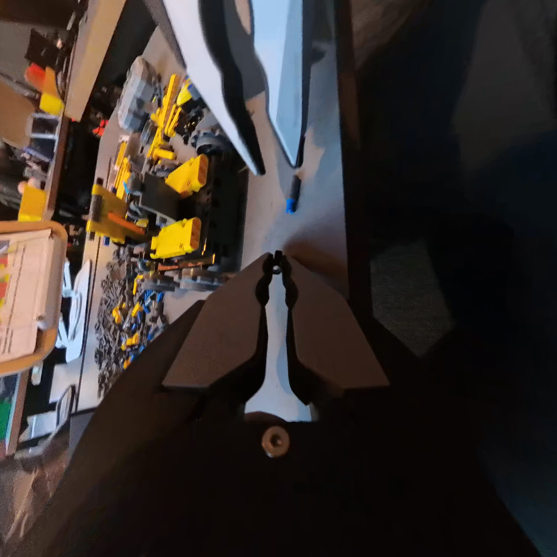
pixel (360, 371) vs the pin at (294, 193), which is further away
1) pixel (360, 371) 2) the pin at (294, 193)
2)
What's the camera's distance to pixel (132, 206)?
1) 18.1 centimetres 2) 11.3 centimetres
1)
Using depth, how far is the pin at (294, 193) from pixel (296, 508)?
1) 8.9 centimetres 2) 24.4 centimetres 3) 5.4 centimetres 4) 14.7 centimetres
4)
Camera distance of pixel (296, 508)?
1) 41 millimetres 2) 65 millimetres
1)
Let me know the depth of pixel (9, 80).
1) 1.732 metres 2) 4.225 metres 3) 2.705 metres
2)
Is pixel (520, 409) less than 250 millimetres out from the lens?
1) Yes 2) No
1)
